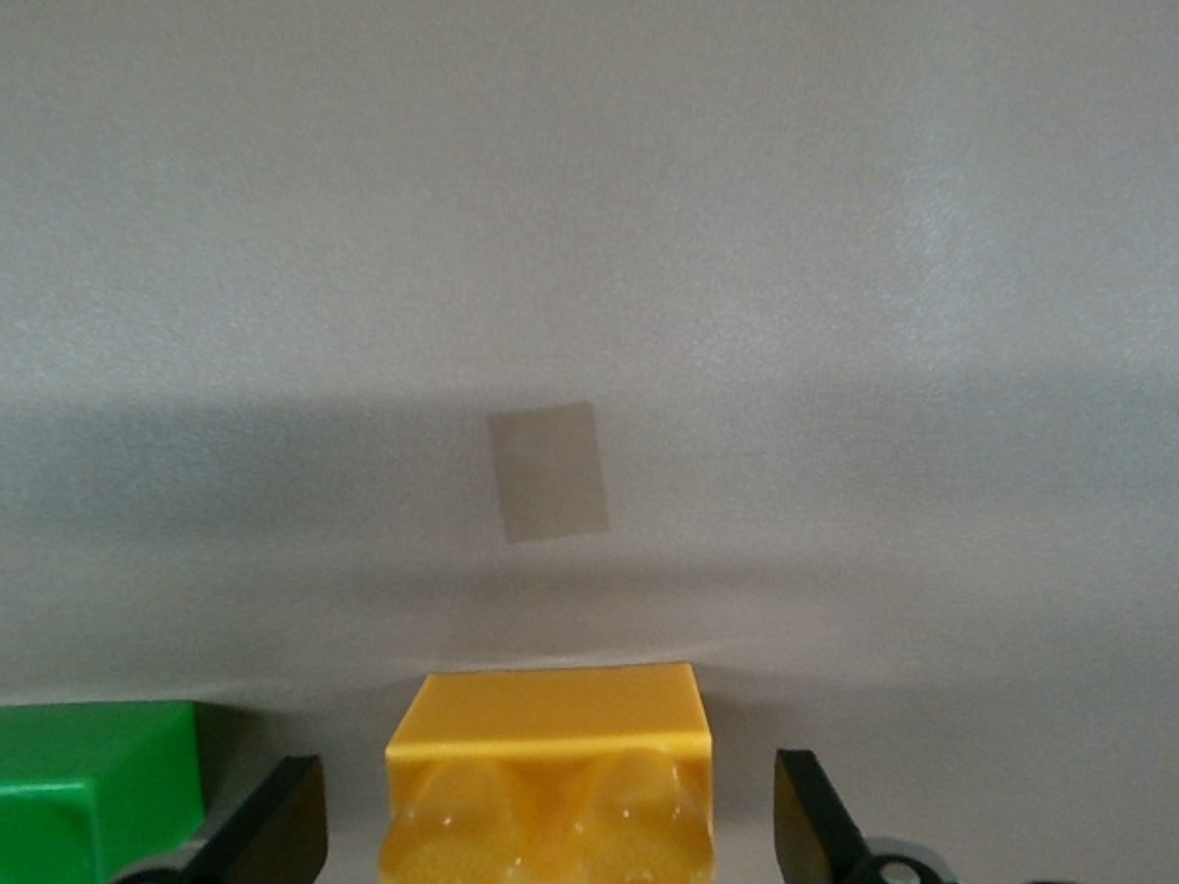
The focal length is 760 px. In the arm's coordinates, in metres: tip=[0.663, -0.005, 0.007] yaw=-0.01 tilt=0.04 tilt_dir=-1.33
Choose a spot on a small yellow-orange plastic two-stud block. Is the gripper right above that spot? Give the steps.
Small yellow-orange plastic two-stud block: at (566, 776)
Spot straight below the gripper: (553, 767)
Gap right in the image ≈ 0.004 m
Gap up in the image ≈ 0.008 m
Image right, in the arm's axes = (cos(yaw), sin(yaw)) = (cos(-0.01), sin(-0.01)) = (1.000, -0.010)
Image up, in the arm's axes = (-sin(yaw), cos(yaw)) = (0.010, 1.000)
Move = gap right · image right + gap up · image up = 0.004 · (1.000, -0.010) + 0.008 · (0.010, 1.000) = (0.004, 0.008) m
New position = tip + move = (0.663, -0.005) + (0.004, 0.008) = (0.667, 0.003) m
Length of the move = √(0.004² + 0.008²) = 0.009 m
Lined up (within 0.02 m)? 0.009 < 0.02, so yes
